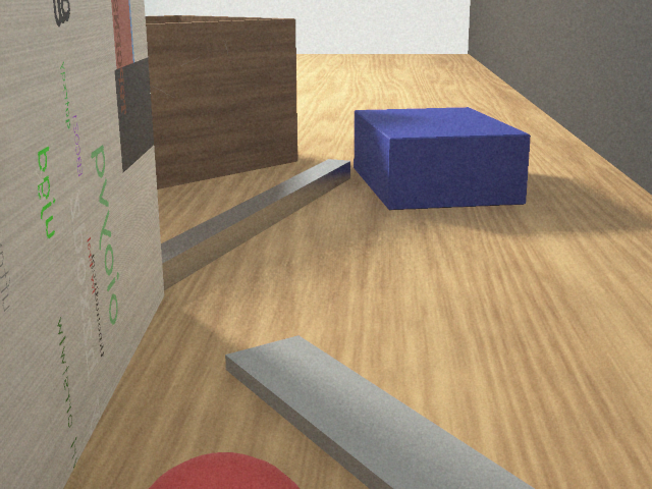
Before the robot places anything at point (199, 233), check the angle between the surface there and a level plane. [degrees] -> 0
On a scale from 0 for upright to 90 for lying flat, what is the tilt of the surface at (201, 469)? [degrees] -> 81
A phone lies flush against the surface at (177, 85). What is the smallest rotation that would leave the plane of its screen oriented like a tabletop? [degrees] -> 90
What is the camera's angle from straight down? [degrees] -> 73
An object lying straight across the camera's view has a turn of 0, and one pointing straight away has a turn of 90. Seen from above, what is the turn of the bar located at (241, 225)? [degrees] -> 68
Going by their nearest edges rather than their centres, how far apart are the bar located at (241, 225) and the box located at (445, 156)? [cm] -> 0.8
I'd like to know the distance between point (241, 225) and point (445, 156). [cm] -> 13.6
